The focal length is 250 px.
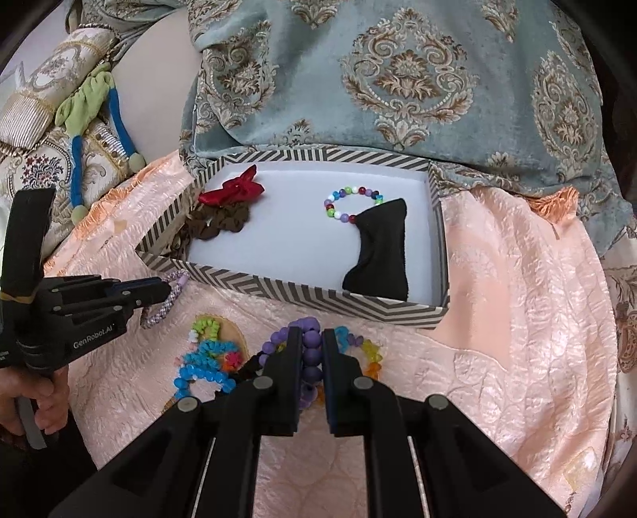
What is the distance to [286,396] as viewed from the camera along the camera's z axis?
7.2 cm

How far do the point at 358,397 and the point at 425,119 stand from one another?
1.236 ft

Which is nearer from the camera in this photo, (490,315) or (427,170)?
(490,315)

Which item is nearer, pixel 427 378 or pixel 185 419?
pixel 185 419

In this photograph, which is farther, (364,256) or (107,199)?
(107,199)

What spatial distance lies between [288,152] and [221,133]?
0.201 m

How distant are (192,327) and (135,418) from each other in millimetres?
105

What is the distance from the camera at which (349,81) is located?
294 mm

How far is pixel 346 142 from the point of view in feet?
1.121

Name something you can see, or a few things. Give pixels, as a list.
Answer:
- blue-green toy (92, 116)
- purple bead bracelet (313, 351)

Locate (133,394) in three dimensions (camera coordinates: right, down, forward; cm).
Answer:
(-15.7, 11.0, 15.8)

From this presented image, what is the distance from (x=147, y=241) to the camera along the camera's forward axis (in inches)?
10.17

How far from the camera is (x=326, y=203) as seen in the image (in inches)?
11.14

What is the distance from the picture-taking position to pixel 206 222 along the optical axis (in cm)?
27.5

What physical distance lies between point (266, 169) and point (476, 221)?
31.3 centimetres

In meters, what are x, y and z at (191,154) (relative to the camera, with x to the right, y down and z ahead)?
(-0.253, -0.256, 0.446)

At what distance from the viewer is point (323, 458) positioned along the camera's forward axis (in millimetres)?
122

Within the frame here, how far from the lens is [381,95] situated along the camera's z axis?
0.287m
